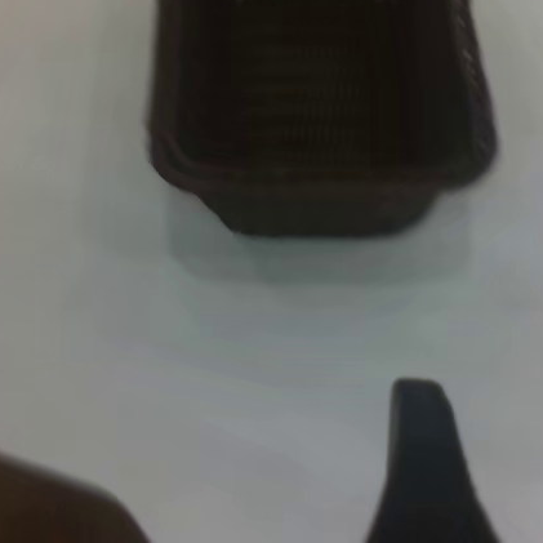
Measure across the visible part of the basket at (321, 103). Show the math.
Physical size ≈ 19.0 cm
Opposite edges: (154, 79), (484, 79)
Size in pixels = 484 - 154 = 330 px
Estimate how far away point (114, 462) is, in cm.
43.9
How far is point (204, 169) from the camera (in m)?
0.422
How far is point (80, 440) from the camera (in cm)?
44.6
